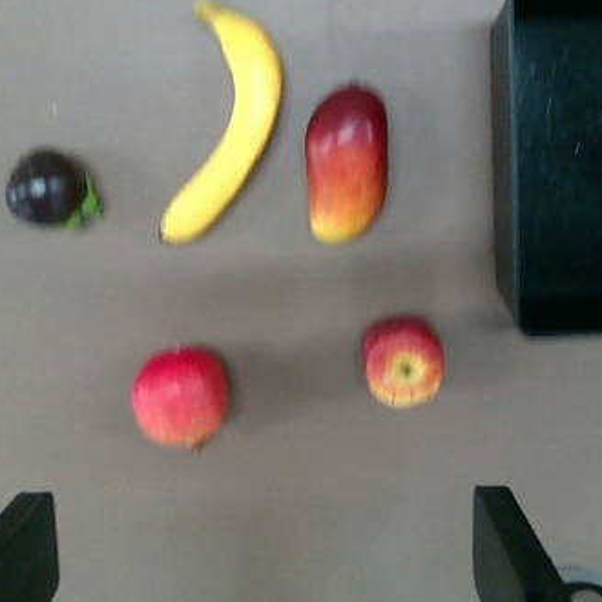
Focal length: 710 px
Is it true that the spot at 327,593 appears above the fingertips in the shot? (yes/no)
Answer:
No
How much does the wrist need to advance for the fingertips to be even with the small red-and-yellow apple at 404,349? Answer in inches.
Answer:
14.7 inches
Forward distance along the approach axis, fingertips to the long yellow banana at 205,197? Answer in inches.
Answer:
15.4 inches
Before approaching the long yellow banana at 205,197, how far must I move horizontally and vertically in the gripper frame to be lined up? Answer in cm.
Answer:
Left by 7.5 centimeters, up by 5.9 centimeters
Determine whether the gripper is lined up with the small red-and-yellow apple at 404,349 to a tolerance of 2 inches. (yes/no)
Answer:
No
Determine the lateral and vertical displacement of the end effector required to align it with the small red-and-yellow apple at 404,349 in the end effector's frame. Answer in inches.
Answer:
Right by 3.1 inches, down by 2.2 inches
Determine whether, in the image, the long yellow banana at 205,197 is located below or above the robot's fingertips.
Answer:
Above
